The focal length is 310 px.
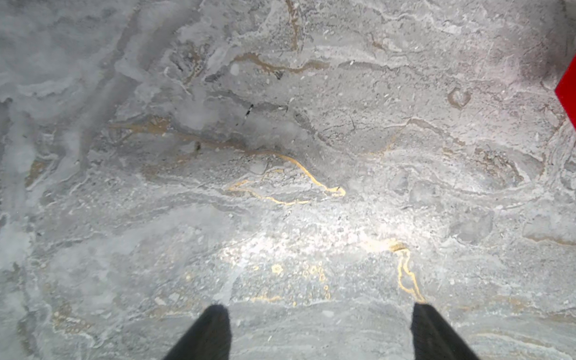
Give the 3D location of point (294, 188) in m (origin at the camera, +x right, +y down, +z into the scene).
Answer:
(0.004, 0.003, 0.168)

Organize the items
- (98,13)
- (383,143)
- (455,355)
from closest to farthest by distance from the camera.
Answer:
(455,355) → (98,13) → (383,143)

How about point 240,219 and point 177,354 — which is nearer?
point 177,354

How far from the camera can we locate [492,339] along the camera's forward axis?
212 mm

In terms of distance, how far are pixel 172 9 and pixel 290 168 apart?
0.09 m

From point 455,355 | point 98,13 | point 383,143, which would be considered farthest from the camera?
point 383,143

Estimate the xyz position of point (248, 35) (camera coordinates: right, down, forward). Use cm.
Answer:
(-1.8, -6.5, 14.7)

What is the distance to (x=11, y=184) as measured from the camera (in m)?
0.15

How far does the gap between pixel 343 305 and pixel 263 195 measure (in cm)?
8.1

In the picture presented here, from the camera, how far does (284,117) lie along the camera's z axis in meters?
0.16

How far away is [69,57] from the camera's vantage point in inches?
5.62

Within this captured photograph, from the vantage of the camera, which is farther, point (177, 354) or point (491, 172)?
point (491, 172)

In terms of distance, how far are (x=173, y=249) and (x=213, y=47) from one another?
0.316 ft

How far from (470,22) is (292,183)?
12.8 centimetres

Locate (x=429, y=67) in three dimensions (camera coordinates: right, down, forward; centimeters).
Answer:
(7.8, -5.8, 15.9)

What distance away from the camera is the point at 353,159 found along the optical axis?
168 mm

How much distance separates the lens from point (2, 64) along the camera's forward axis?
5.56 inches

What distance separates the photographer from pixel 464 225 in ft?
0.61

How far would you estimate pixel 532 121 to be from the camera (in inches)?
6.82

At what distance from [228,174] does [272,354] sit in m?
0.10

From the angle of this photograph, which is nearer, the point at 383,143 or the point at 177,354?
the point at 177,354

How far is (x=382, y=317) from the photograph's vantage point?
19.6cm

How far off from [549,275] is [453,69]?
0.15 metres
